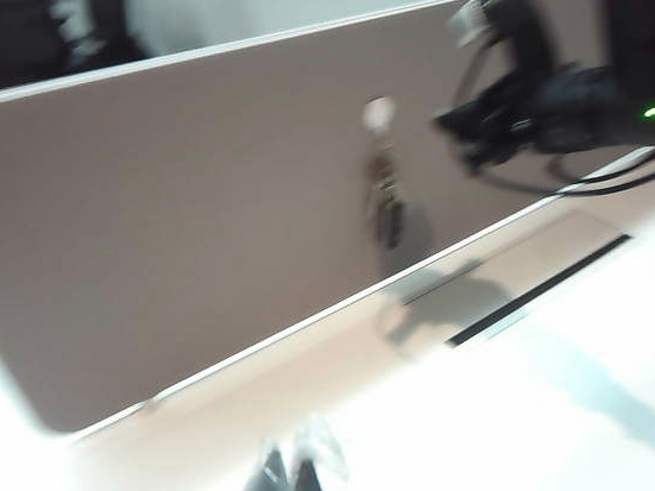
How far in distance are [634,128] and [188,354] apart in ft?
1.465

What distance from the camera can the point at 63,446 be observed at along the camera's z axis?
0.548 metres

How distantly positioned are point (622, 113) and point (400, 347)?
0.368 m

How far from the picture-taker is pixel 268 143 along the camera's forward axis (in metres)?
0.494

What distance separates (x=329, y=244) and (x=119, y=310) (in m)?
0.229

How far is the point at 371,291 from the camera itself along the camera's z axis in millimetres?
715

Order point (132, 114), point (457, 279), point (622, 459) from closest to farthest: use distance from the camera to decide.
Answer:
point (132, 114), point (622, 459), point (457, 279)

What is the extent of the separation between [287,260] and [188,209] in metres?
0.135

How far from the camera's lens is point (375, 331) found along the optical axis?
65.7cm

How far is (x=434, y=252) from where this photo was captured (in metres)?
0.727

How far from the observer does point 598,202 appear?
0.868 meters

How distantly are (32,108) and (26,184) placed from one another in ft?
0.181

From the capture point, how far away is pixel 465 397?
56.8 cm

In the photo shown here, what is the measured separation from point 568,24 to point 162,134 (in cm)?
51.0

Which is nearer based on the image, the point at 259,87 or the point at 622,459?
the point at 259,87

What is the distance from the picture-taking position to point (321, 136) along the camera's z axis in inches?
20.61

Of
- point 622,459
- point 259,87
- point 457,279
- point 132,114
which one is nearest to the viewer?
point 132,114

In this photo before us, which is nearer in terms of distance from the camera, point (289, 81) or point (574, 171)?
point (289, 81)

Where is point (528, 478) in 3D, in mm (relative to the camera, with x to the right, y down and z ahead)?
(185, 214, 490)

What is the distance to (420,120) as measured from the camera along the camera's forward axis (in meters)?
0.591

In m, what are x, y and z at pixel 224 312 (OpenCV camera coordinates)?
(-0.107, 0.069, 0.561)

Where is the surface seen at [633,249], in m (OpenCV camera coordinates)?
(0.435, 0.005, 0.764)

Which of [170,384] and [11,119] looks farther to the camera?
[170,384]
